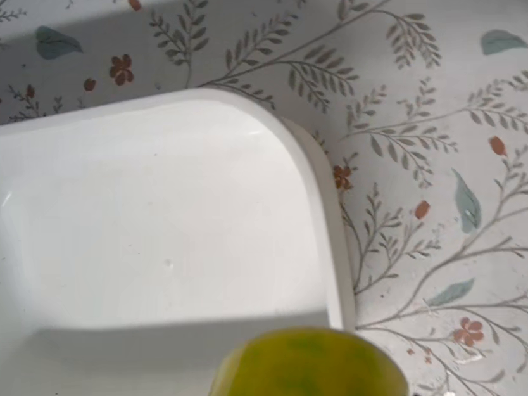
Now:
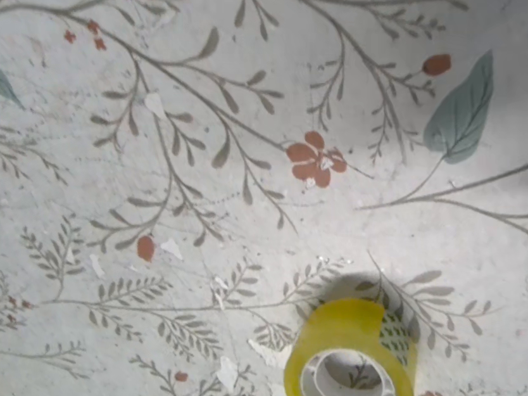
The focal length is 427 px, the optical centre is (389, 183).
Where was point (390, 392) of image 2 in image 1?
out of view
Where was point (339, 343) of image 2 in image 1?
out of view
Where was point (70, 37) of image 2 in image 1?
[410, 353]
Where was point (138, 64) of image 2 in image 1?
[448, 376]
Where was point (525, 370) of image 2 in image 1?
out of view
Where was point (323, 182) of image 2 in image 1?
out of view
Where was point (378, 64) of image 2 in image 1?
out of view
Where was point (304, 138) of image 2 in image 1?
out of view
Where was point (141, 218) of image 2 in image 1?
out of view
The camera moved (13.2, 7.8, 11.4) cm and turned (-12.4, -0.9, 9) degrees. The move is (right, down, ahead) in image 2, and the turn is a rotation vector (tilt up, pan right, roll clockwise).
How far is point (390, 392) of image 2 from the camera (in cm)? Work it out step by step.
In image 1: out of view, so can't triangulate
Depth by eye ≈ 15.8 cm
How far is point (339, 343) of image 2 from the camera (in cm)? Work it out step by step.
In image 1: out of view, so can't triangulate
Depth by eye ≈ 14.9 cm
